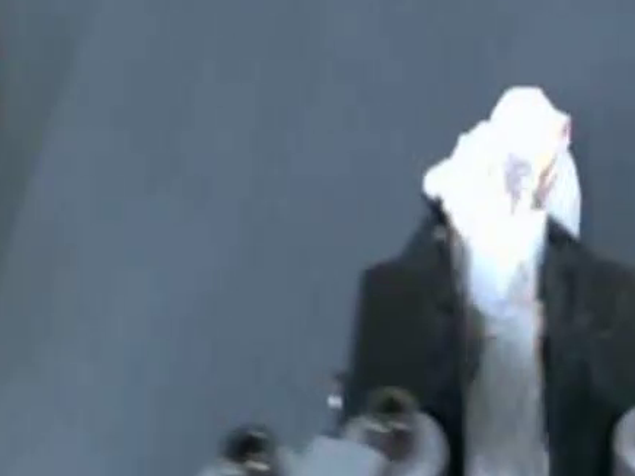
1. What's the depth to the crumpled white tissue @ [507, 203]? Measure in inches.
The camera is 4.7 inches from the crumpled white tissue @ [507, 203].
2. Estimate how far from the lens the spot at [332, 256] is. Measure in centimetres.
That's 13.9 centimetres.
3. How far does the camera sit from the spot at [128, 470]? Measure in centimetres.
Somewhere near 12.9 centimetres.
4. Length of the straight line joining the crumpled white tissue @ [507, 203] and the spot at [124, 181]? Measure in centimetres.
7.9 centimetres
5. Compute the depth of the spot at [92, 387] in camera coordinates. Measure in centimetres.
Close to 13.6 centimetres.
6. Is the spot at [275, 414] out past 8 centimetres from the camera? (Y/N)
Y.
